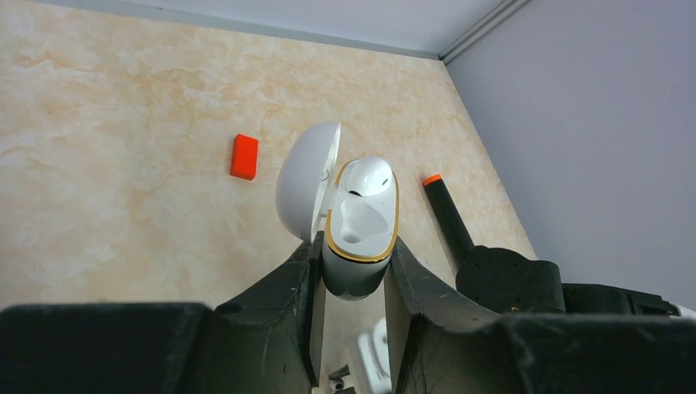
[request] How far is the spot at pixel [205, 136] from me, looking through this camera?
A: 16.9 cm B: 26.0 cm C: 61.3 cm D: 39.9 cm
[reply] D
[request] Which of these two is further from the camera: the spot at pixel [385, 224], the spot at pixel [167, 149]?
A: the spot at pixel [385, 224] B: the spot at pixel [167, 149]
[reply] B
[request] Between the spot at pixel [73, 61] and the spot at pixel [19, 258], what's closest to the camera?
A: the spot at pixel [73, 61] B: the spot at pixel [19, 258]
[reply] B
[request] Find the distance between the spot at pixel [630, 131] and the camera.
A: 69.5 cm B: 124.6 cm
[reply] A
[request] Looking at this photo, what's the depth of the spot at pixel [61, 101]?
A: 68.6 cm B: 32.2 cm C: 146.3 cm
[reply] B
